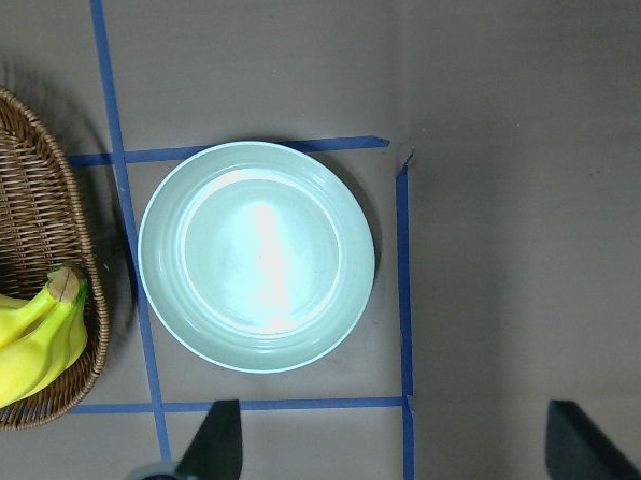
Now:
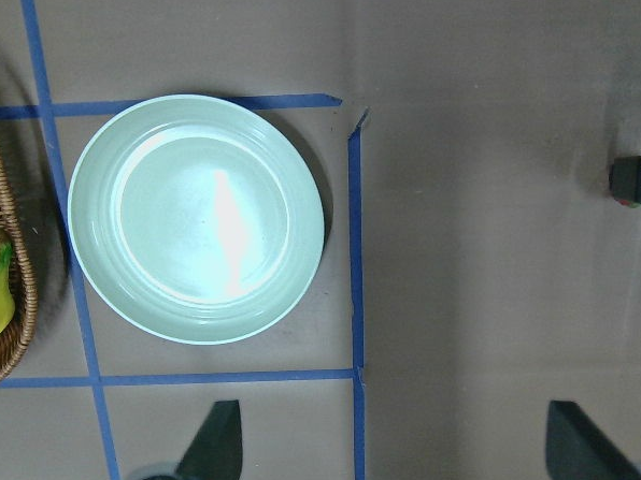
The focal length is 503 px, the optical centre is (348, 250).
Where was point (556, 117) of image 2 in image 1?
[597, 151]
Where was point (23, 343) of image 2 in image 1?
[95, 371]
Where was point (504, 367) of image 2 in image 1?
[552, 395]
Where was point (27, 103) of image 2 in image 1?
[102, 151]
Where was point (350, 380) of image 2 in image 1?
[399, 408]
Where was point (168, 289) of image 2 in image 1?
[227, 320]
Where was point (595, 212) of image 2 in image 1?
[638, 241]
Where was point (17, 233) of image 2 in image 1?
[94, 270]
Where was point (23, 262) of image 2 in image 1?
[98, 296]
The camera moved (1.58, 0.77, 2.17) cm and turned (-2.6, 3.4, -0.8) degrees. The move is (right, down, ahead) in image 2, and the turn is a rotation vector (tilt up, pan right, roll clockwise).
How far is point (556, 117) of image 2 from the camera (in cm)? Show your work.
Match in image 1: (597, 151)
Lens distortion: small
Without the rotation = (597, 151) rotated by (2.6, -3.4, 0.8) degrees = (565, 133)
Shift in y = 133 - 117 = 16 px
Pixels from centre = 133 - 250 = -117 px
Depth = (focal length * move down - pixels from centre * move ahead) / shift = (503 * 0.77 - (-117) * 2.17) / 16 = (387.31 - (-253.89)) / 16 = 641.2 / 16 = 40.1 cm
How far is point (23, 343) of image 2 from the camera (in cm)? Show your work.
Match in image 1: (95, 371)
Lens distortion: small
Without the rotation = (95, 371) rotated by (2.6, -3.4, 0.8) degrees = (58, 347)
Shift in x = 58 - 23 = 35 px
Pixels from centre = 58 - 348 = -290 px
Depth = (focal length * move right - pixels from centre * move ahead) / shift = (503 * 1.58 - (-290) * 2.17) / 35 = (794.74 - (-629.3)) / 35 = 1424.04 / 35 = 40.7 cm
